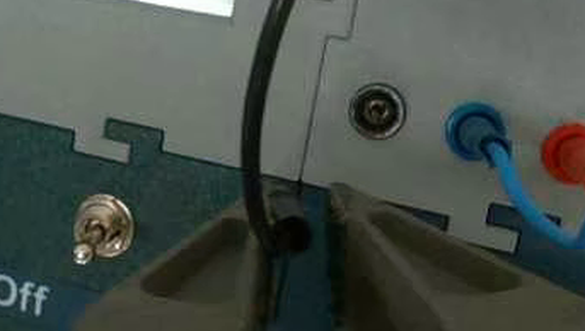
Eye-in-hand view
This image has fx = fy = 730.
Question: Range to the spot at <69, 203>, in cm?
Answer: 19.6 centimetres

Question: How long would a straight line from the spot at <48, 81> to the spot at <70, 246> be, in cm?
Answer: 4.5 centimetres

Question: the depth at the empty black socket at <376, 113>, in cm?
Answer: 17.5 centimetres

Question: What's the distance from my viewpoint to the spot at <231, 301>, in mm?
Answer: 90 millimetres

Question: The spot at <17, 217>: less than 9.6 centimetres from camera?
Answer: no

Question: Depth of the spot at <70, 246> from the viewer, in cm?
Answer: 19.9 centimetres

